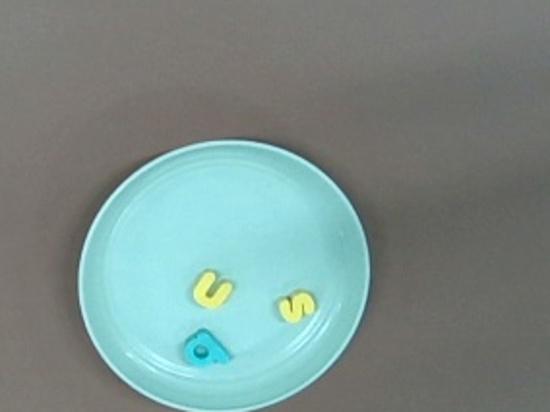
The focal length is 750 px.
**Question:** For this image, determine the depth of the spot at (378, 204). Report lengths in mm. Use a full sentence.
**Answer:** The spot at (378, 204) lies at roughly 539 mm from the camera.

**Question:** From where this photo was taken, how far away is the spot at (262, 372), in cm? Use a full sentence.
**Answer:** The spot at (262, 372) appears at a camera distance of 54.6 cm.

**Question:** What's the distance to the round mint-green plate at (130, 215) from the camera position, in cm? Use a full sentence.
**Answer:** The depth of the round mint-green plate at (130, 215) is 50.3 cm.

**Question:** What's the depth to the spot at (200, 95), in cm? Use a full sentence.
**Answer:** The estimated depth of the spot at (200, 95) from the camera is 49.6 cm.

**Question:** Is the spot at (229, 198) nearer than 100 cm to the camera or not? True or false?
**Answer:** True.

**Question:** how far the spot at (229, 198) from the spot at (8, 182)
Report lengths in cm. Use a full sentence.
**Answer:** distance from the spot at (229, 198) to the spot at (8, 182) is roughly 15.0 cm

